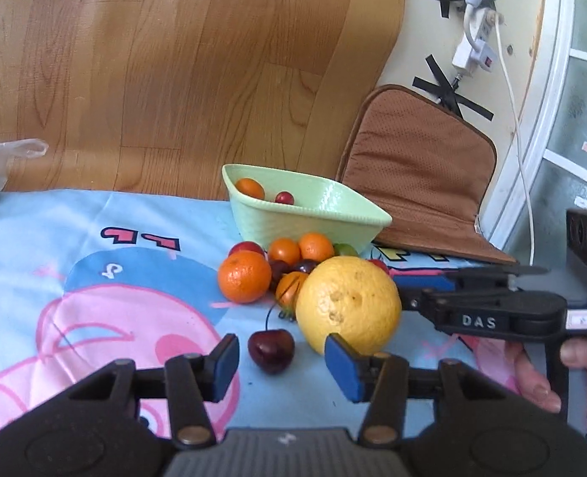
Judging by depth only, is the dark cherry near (271, 350) nearer to the viewer than the spot at (292, 258)? Answer: Yes.
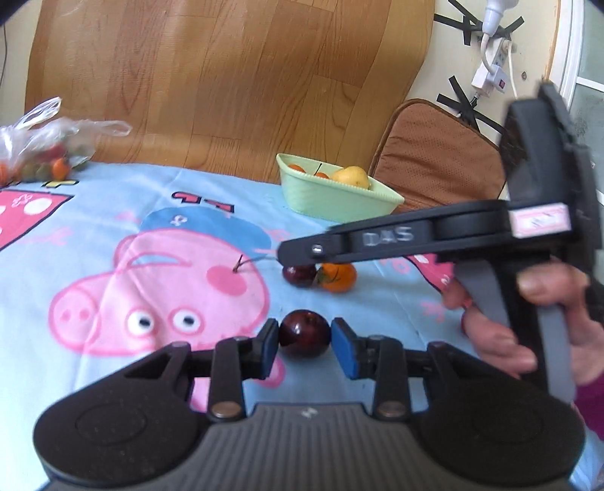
Judging by depth only, is the spot at (466, 99) nearer to the viewer than the spot at (161, 83)? Answer: No.
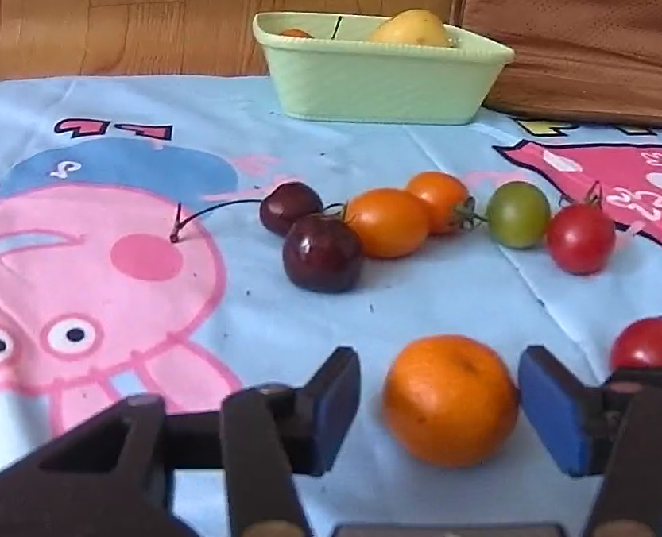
Judging by depth only, is the cartoon tablecloth near (36, 170) nearer to the viewer than the green basket near (382, 79)? Answer: Yes.
